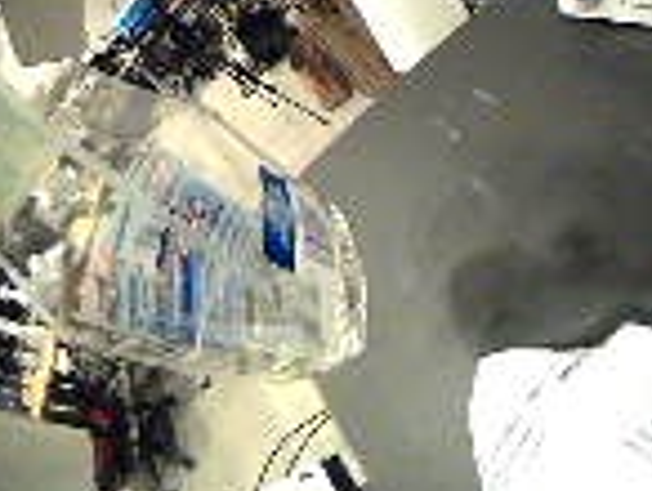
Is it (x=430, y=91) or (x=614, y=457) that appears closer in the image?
(x=614, y=457)

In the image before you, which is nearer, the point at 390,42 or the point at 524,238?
the point at 524,238

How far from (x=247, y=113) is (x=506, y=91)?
7.942 ft

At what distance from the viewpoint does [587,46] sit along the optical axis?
266 millimetres

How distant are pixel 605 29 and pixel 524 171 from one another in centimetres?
23.5

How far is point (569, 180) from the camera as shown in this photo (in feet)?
0.837

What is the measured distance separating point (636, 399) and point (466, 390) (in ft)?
0.499

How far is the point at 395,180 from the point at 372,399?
0.247m

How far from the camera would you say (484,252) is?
0.977 feet

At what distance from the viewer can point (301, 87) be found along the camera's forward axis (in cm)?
213.1

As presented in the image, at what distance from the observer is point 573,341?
22.3 centimetres

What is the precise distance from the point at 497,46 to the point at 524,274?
31.2 centimetres

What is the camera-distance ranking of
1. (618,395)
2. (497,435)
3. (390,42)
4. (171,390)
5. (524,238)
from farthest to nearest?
(171,390), (390,42), (524,238), (497,435), (618,395)

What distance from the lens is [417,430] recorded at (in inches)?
11.68

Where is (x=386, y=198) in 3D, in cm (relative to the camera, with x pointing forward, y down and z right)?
(39.7, -5.6, 7.0)

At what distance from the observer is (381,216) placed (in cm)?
39.3

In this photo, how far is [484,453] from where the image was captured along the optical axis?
225mm

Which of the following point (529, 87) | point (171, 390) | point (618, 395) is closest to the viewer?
point (618, 395)

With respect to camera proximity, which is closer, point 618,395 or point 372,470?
point 618,395

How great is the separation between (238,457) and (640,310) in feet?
5.899

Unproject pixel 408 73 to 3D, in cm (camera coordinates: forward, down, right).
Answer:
(44.0, -25.1, 10.9)

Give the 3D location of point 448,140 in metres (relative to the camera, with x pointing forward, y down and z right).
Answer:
(0.361, -0.123, 0.140)

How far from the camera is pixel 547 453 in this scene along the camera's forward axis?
0.594ft
